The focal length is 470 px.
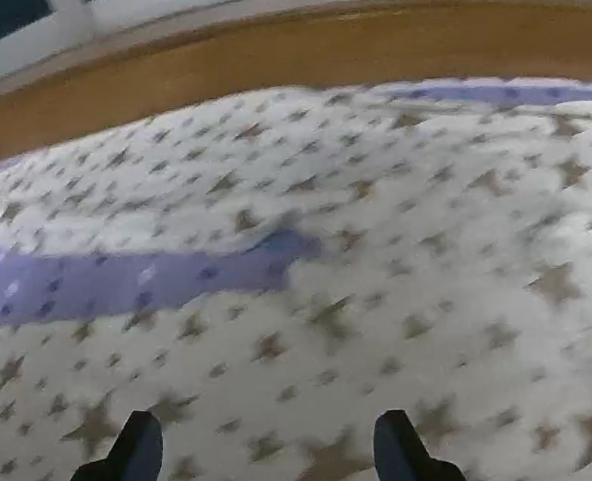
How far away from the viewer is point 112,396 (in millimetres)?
224

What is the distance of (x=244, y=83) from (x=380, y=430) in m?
0.36

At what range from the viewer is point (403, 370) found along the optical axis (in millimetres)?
205

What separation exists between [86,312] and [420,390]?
8.22 inches

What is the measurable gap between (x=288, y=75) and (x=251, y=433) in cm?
30.8

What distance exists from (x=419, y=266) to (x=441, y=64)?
0.22 meters

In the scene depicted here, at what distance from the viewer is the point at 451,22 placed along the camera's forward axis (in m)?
0.34

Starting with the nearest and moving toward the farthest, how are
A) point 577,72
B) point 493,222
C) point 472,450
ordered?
point 472,450
point 493,222
point 577,72

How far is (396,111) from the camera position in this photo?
35.1 cm

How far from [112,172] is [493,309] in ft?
1.05

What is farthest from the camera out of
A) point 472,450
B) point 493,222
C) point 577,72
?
point 577,72

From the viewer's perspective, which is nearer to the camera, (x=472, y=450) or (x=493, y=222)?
(x=472, y=450)

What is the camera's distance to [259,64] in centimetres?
39.4

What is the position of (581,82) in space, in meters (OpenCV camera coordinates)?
(0.260, -0.151, 0.349)

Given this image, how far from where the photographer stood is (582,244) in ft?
0.73

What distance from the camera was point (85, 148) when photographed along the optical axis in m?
0.43

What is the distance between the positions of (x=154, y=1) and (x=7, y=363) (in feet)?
1.31

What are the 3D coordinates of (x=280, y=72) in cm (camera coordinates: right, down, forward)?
(-1.2, -15.0, 39.6)

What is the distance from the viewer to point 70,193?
1.221ft

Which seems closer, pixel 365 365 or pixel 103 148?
pixel 365 365

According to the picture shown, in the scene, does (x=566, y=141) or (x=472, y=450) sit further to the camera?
(x=566, y=141)

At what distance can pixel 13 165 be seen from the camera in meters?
0.45

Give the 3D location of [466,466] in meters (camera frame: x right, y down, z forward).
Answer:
(0.074, 0.092, 0.170)
